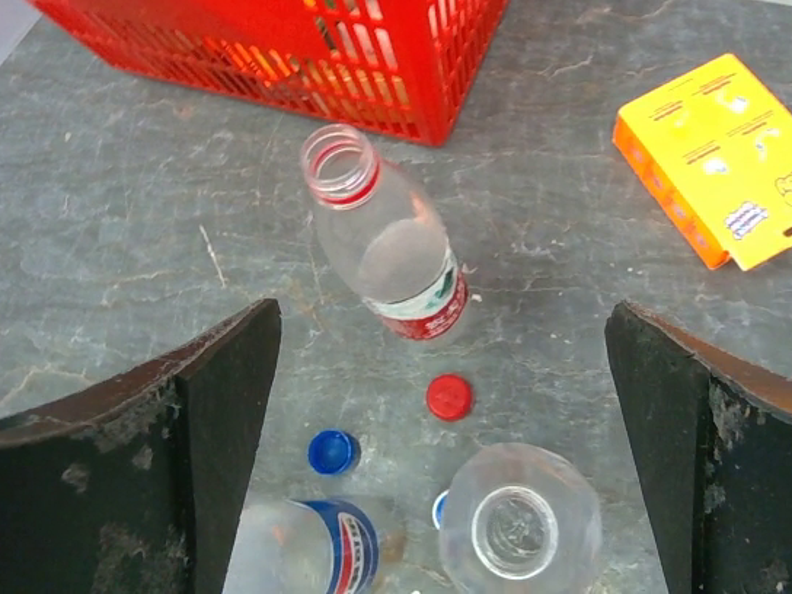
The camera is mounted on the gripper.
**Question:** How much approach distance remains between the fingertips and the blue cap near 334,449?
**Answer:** 0.064 m.

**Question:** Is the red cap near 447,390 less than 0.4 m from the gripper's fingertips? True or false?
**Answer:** True.

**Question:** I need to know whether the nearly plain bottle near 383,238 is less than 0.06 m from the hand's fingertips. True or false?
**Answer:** False.

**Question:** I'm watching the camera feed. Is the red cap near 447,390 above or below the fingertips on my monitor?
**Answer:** Below.

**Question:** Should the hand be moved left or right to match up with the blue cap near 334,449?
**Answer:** Left.

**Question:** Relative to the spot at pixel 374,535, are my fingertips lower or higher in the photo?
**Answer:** Higher.

